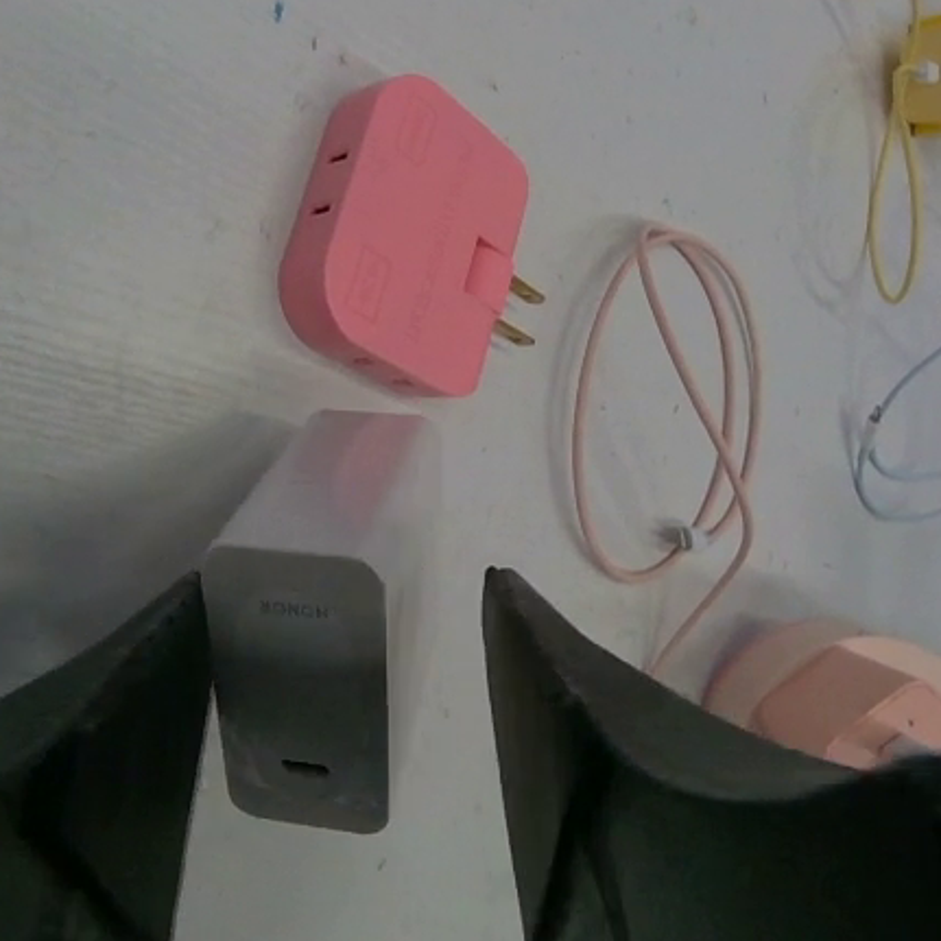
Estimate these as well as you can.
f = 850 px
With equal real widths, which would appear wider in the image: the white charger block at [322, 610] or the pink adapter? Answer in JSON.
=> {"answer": "the white charger block"}
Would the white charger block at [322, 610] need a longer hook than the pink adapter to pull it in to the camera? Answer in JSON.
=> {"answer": "no"}
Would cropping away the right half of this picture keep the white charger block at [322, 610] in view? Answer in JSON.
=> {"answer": "yes"}
